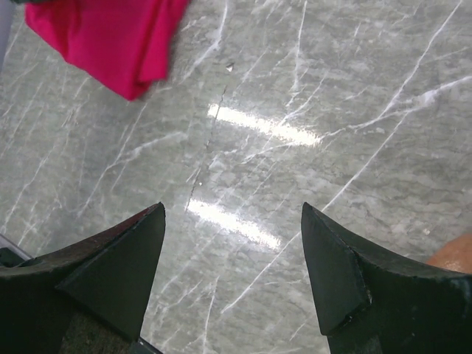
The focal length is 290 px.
I want to know the distance between the gripper fingertips and the crimson cloth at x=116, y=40. A rough figure will do. Tell me briefly. -> 38 cm.
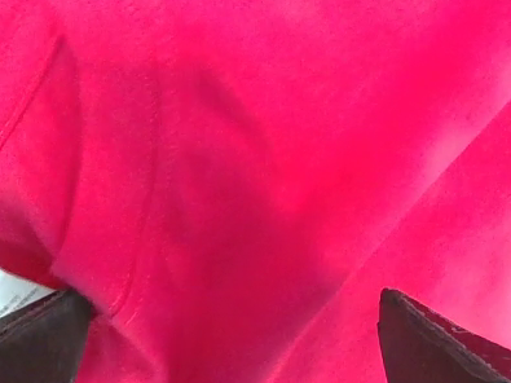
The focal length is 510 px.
I want to know the distance between the gripper fingertips and the crimson cloth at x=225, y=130. A rough figure will do. Tell me briefly. -> 5 cm.
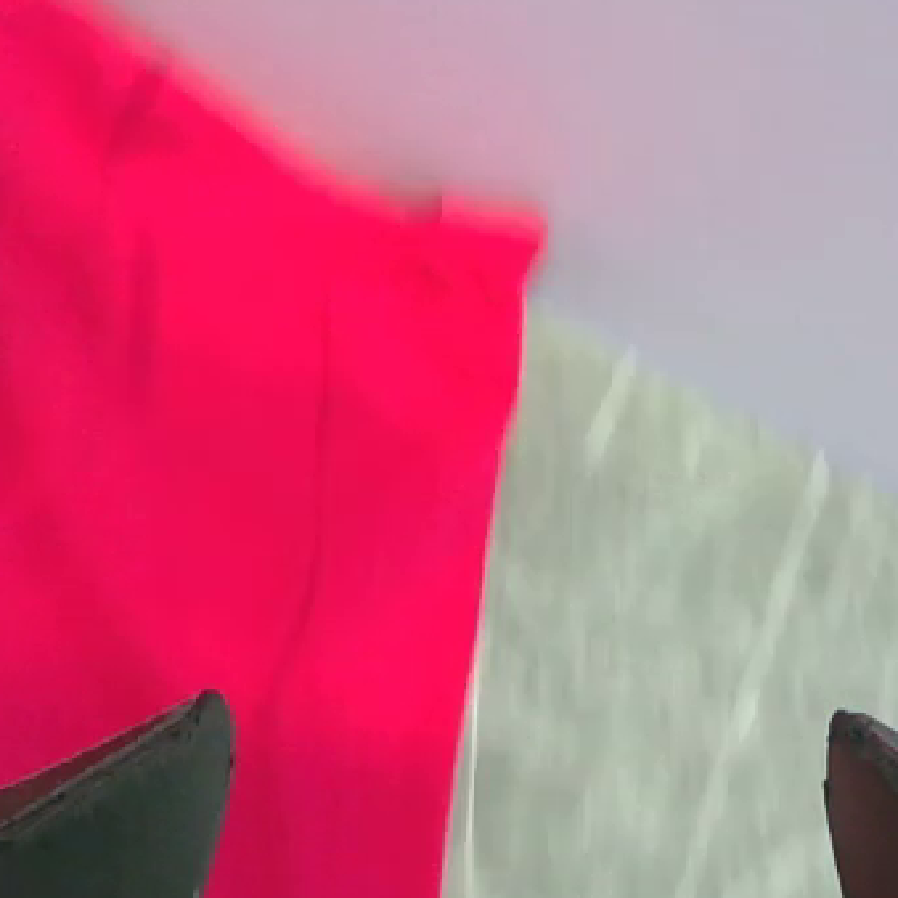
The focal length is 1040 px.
I want to know the distance between the gripper fingertips and the crimson cloth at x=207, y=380. A rough figure will do. Tell me briefly. -> 28 cm.
